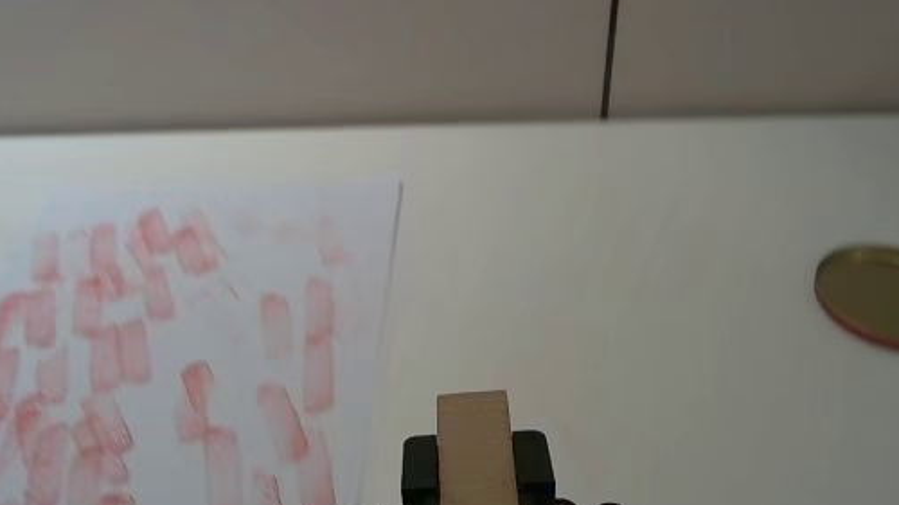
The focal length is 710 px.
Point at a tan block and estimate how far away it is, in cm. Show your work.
Pixel: (475, 498)
Edges: (439, 498), (518, 494)
Span in the image = √((518 - 439)² + (498 - 494)²) = 79 px
Real span ≈ 1.7 cm
Depth = focal length · real span / span in the image = 710 · 1.7 / 79 = 15.3 cm
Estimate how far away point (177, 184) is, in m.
0.41
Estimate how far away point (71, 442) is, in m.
0.29
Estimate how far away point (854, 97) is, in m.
0.42
